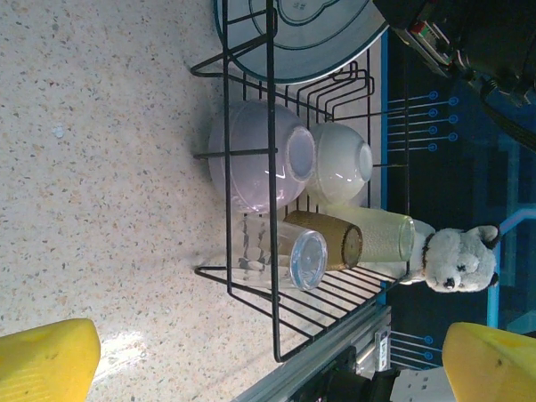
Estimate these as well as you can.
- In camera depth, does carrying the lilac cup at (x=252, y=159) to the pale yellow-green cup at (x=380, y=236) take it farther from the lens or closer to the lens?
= farther
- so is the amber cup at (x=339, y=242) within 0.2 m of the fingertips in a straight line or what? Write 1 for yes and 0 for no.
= 0
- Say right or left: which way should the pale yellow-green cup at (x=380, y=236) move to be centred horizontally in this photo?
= left
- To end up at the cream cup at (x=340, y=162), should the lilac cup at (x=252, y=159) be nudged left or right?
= right
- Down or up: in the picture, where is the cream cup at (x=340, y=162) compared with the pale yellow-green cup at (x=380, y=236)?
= up
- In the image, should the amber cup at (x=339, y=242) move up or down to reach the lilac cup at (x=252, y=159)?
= up
